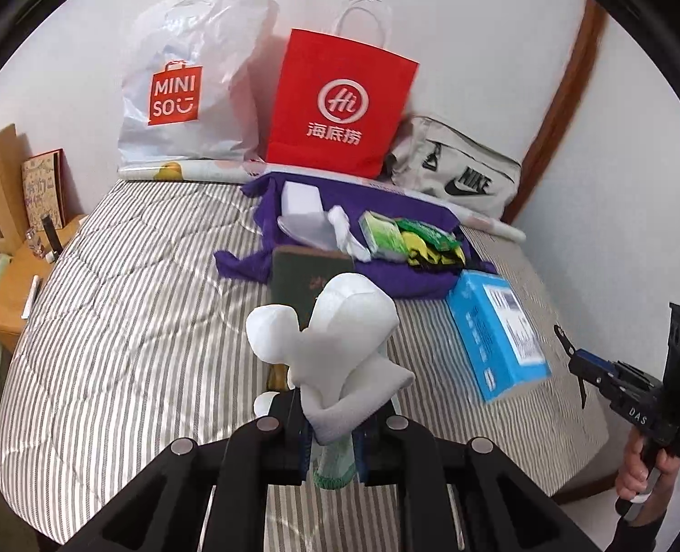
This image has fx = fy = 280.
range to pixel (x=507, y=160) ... 55 cm
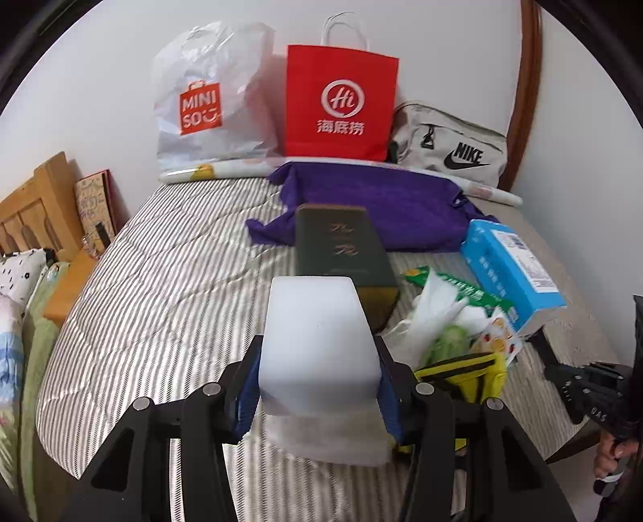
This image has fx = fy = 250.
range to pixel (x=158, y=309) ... 22 cm
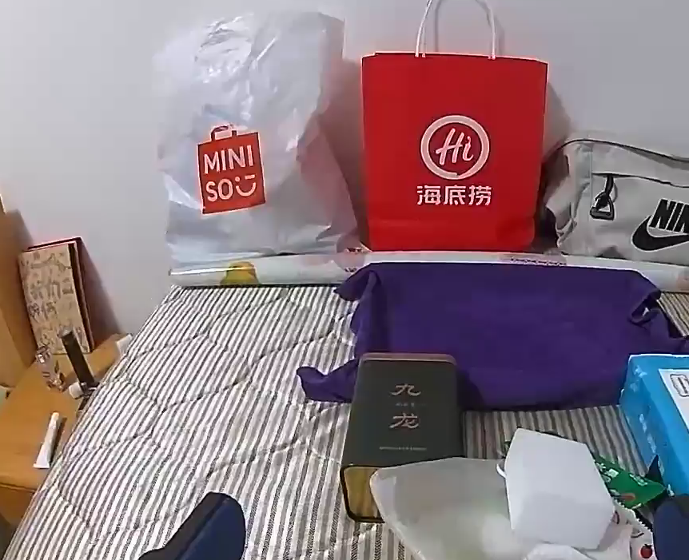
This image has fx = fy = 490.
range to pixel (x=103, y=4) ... 65 cm
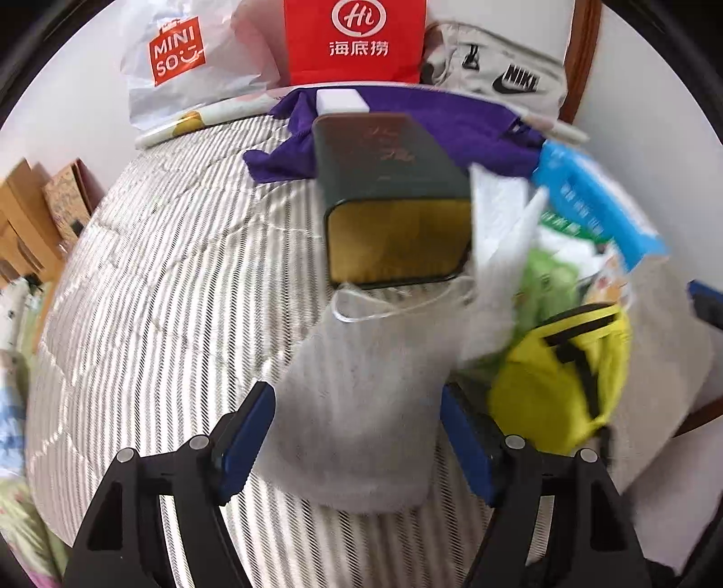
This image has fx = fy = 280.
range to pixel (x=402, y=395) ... 13 cm
